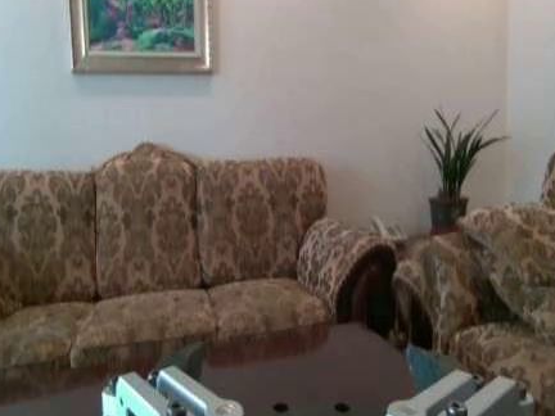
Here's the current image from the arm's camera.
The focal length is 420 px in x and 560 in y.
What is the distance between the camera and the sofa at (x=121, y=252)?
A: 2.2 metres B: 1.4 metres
A
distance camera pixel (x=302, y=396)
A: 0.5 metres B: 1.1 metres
B
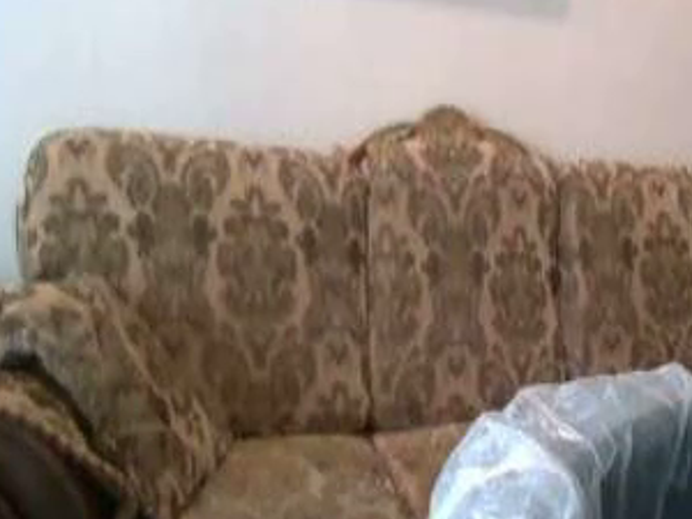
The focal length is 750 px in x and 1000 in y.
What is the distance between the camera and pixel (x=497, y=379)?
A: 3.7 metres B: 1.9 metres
B
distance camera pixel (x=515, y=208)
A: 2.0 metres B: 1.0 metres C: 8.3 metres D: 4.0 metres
A
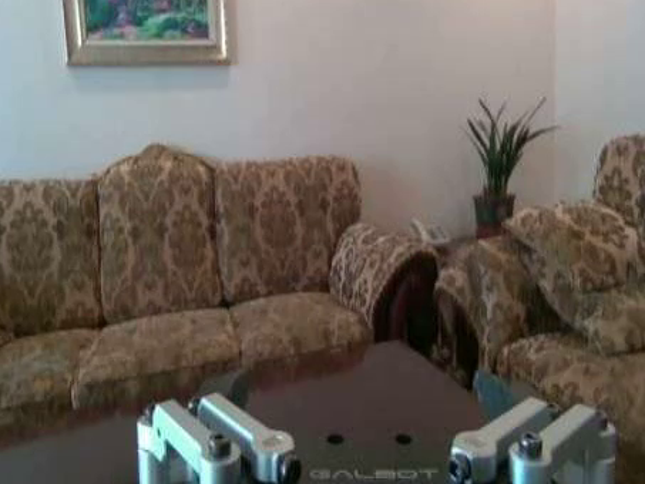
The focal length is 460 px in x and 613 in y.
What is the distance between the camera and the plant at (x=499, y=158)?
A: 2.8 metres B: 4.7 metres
A
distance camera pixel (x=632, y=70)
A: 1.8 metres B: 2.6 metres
B
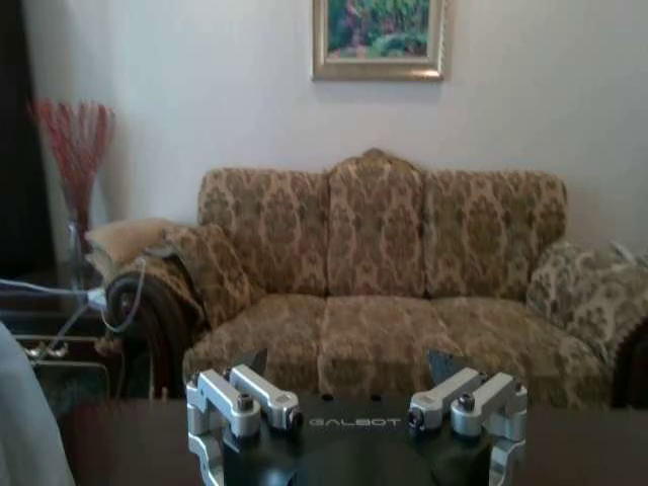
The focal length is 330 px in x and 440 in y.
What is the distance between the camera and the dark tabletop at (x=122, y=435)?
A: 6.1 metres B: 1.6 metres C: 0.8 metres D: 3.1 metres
C
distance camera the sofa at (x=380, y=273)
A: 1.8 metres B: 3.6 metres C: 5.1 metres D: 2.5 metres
A
